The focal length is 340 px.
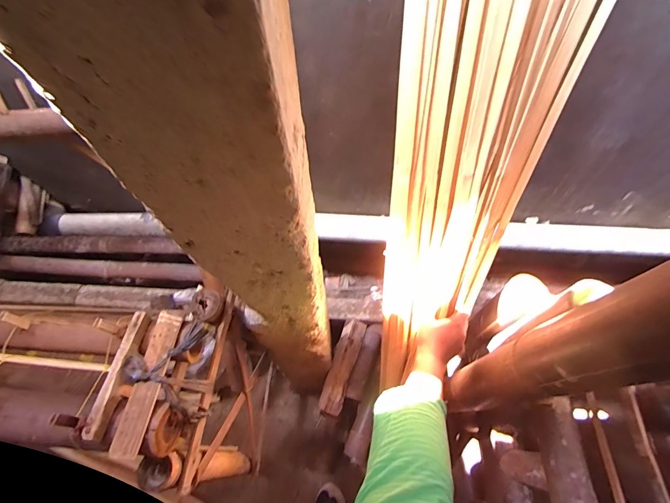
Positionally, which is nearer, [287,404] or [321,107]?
[321,107]

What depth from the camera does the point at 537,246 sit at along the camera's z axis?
4.650 feet

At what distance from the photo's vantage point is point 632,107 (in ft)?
3.132

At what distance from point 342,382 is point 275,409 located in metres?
0.446

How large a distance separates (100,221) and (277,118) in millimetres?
1594

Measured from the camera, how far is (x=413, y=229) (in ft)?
2.265

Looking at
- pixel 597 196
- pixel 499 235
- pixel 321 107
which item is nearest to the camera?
pixel 499 235

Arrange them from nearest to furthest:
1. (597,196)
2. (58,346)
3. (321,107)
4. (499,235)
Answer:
(58,346), (499,235), (321,107), (597,196)

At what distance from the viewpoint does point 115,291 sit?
48.04 inches

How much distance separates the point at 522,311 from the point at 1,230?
71.02 inches

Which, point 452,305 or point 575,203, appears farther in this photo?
point 575,203

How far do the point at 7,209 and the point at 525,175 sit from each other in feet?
5.778

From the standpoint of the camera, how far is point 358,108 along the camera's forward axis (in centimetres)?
100.6

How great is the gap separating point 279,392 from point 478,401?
84.2 cm

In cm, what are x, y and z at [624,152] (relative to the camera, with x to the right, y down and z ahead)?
(93.3, -31.8, 110.0)

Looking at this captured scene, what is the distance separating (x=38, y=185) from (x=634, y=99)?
210.2 cm

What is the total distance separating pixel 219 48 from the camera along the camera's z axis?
7.98 inches

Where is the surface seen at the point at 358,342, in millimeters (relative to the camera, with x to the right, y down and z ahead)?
(75, 291, 1099)

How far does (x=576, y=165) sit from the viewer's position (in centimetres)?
116.3

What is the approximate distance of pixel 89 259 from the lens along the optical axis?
4.326 feet

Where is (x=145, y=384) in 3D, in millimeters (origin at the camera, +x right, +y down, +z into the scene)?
(-280, 197, 505)

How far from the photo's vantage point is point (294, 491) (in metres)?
1.197

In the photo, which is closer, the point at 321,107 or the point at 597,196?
the point at 321,107
